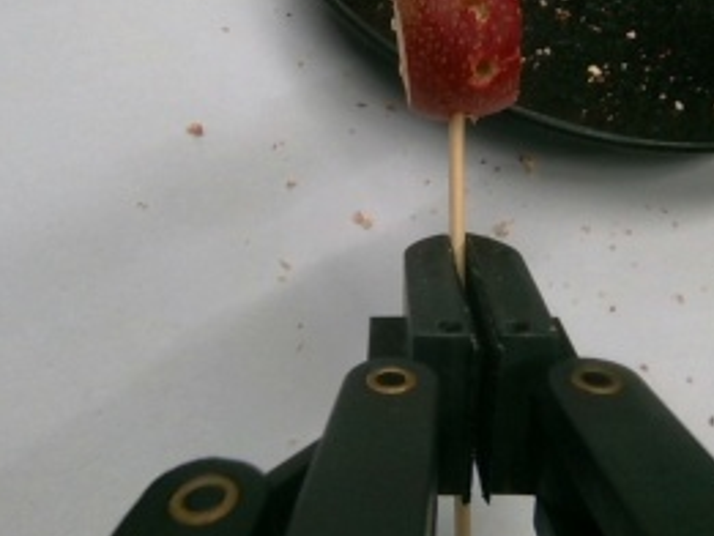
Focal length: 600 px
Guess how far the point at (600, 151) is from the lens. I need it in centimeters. 18.5 cm
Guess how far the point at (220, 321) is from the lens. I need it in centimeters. 13.7 cm
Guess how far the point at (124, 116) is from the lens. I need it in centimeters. 16.8 cm
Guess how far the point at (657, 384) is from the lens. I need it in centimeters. 14.1 cm
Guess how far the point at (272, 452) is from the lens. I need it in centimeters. 12.2 cm
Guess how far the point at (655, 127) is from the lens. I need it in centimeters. 16.5 cm
